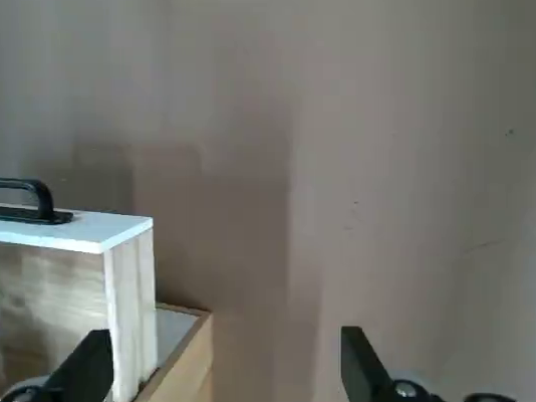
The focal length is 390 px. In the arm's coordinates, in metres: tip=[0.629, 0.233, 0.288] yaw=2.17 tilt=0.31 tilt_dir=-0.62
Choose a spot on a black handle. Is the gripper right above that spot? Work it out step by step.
Black handle: at (45, 214)
Where the gripper would land: (319, 188)
Gap right in the image ≈ -0.222 m
Gap up in the image ≈ -0.004 m
Image right, in the arm's axes = (cos(yaw), sin(yaw)) = (cos(2.17), sin(2.17)) = (-0.564, 0.826)
Image up, in the arm's axes = (-sin(yaw), cos(yaw)) = (-0.826, -0.564)
Move = gap right × image right + gap up × image up = -0.222 × (-0.564, 0.826) + (-0.004) × (-0.826, -0.564) = (0.129, -0.181) m
Goal = tip + move = (0.629, 0.233) + (0.129, -0.181) = (0.758, 0.052) m
Length of the move = √(0.129² + (-0.181)²) = 0.222 m
Lined up (within 0.02 m)? 0.222 ≥ 0.02, so no
